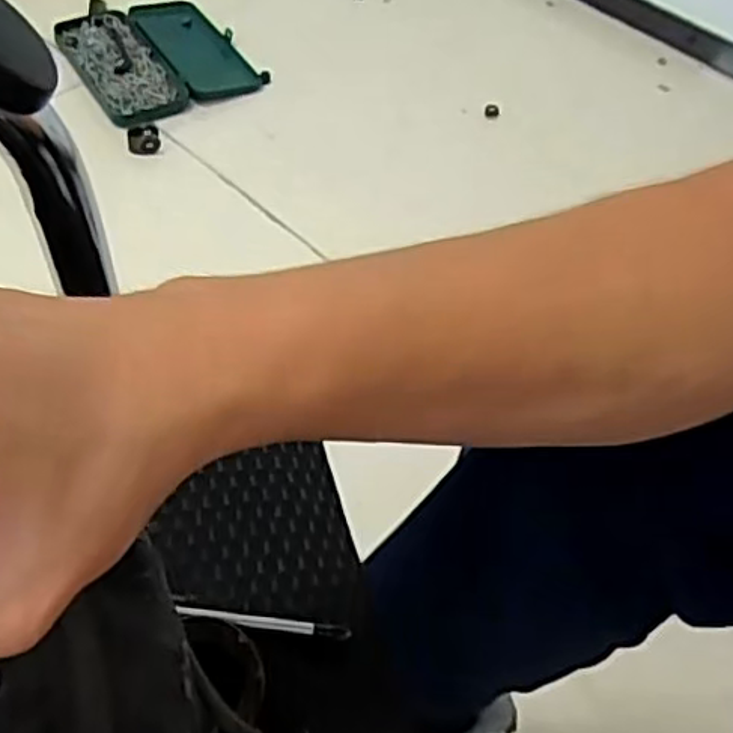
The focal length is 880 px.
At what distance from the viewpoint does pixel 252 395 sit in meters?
0.209

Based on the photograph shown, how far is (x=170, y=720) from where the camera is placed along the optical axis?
263 millimetres

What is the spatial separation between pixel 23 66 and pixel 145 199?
2.834 feet

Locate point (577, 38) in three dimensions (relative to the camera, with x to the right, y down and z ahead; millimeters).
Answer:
(331, -537, 1460)

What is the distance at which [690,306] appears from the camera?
0.278m

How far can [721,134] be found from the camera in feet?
4.501

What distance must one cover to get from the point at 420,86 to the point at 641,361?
1.156m

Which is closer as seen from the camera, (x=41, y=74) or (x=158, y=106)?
(x=41, y=74)

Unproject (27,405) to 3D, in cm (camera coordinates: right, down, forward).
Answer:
(-6.6, 0.7, 16.3)

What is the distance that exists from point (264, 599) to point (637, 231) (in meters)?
0.186

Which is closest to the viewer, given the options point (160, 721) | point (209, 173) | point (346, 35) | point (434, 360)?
point (434, 360)

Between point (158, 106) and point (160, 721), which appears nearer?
point (160, 721)

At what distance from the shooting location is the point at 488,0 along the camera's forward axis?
1.500m

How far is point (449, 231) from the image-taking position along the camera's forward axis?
1254 millimetres

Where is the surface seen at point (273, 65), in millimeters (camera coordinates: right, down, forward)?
(-141, -452, 1269)

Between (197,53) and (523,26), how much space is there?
0.555 m

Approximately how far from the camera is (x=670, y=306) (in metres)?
0.276

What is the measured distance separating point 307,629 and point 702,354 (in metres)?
0.164

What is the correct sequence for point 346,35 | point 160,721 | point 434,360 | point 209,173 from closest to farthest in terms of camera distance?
point 434,360 → point 160,721 → point 209,173 → point 346,35

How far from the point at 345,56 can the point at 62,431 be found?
1.267m

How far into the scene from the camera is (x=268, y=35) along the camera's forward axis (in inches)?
50.91

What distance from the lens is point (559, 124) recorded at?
135.8 cm
